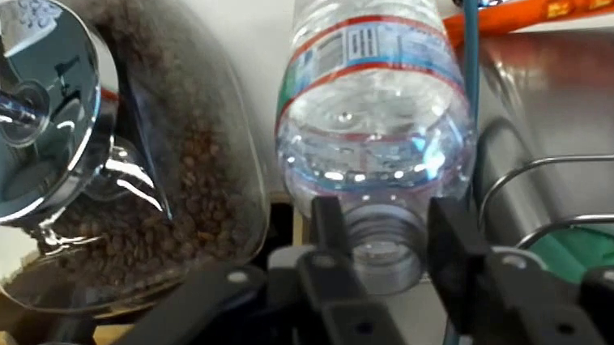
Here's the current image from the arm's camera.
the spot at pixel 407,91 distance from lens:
18.4 cm
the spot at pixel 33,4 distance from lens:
31.8 cm
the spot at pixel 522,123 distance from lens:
35.6 cm
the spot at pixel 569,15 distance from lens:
43.5 cm
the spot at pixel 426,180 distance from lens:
17.9 cm
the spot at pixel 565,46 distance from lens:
43.0 cm
